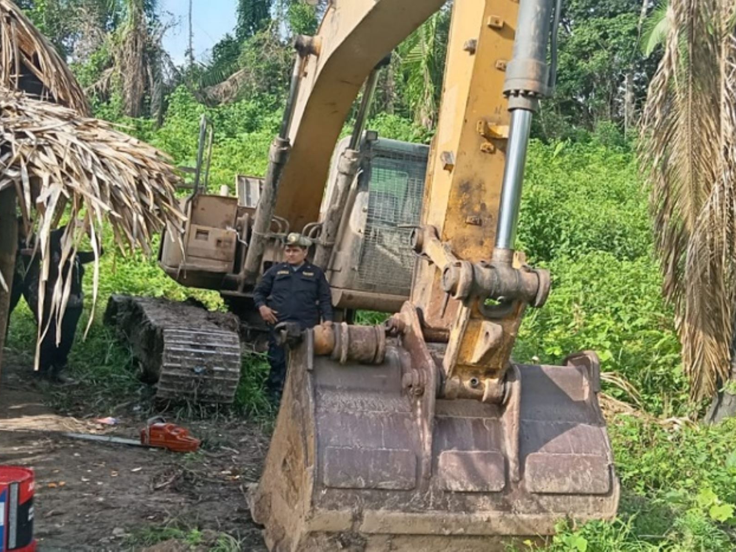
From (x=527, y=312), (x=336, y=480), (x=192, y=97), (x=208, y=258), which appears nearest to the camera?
(x=336, y=480)

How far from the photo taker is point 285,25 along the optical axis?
31522mm

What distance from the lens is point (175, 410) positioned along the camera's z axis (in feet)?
25.1

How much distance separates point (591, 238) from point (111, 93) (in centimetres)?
1818

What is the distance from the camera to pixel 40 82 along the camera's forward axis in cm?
568

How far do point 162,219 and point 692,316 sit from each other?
5.24 metres

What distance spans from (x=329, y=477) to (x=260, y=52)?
28.2 m

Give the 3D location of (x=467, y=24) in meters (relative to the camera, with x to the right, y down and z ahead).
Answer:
(0.48, -1.21, 4.76)

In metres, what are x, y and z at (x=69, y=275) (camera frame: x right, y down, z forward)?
(-1.11, 0.00, 3.72)

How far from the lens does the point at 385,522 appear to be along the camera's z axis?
429 centimetres

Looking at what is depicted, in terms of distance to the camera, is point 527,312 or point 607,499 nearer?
point 607,499

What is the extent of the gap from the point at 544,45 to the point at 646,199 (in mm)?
6665

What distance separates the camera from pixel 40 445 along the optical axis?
263 inches

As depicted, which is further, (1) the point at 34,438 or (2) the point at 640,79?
(2) the point at 640,79

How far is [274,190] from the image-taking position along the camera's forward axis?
7976mm

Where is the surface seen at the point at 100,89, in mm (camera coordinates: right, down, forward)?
(-7774, -5421, 29116)

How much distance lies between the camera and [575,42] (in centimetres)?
3500

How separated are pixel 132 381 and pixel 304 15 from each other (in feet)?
73.9

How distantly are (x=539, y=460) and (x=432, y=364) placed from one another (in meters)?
0.68

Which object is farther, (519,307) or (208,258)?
(208,258)

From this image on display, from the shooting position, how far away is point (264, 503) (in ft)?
16.6

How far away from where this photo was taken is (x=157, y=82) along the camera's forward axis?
95.6ft

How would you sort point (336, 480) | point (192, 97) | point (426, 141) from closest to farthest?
point (336, 480)
point (426, 141)
point (192, 97)
